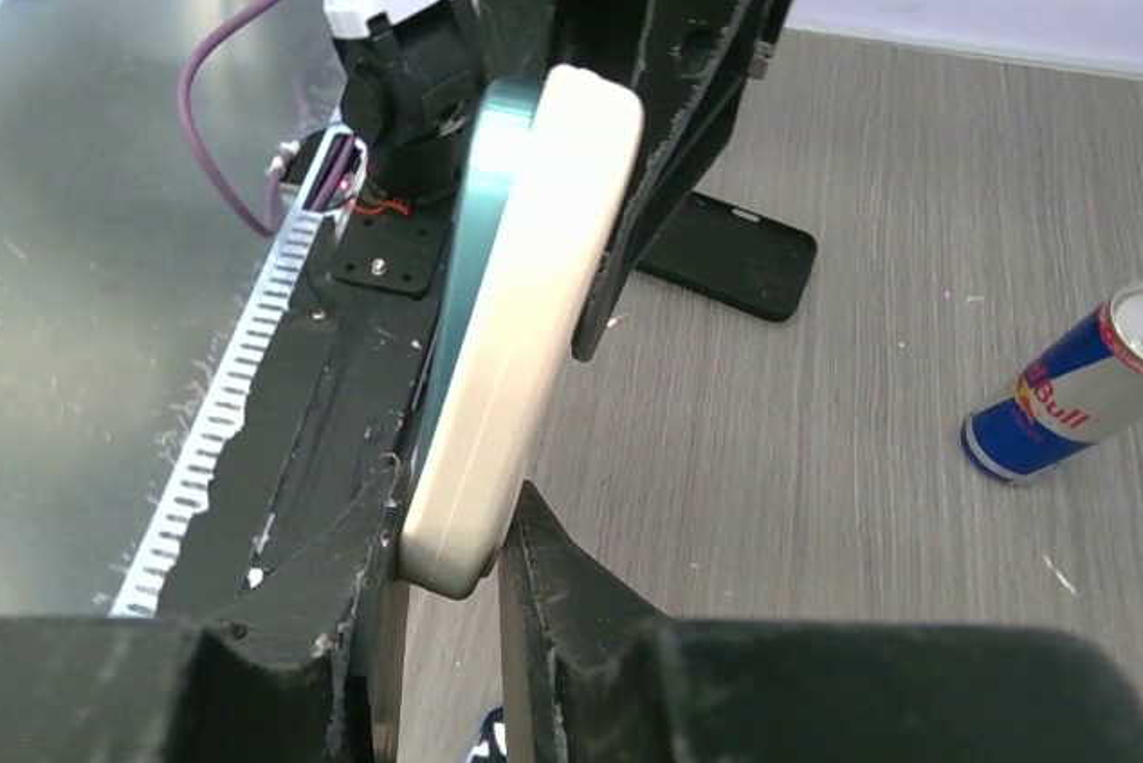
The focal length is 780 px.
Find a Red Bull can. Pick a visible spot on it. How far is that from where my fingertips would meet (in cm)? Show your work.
Where the fingertips would meet: at (453, 493), depth ~ 14.9 cm
Red Bull can: at (1080, 388), depth ~ 37.5 cm
Forward = object depth - fingertip depth = 37.5 - 14.9 = 22.6 cm
Right of the fingertips ~ 30.0 cm
Down from the fingertips ~ -2.5 cm
Distance = sqrt(forward**2 + right**2 + down**2) = sqrt(22.6**2 + 30.0**2 + (-2.5)**2) = 37.6 cm
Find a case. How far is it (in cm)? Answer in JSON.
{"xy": [521, 330], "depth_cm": 10.4}
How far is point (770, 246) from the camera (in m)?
0.537
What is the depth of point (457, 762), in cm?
39.9
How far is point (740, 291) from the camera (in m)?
0.519
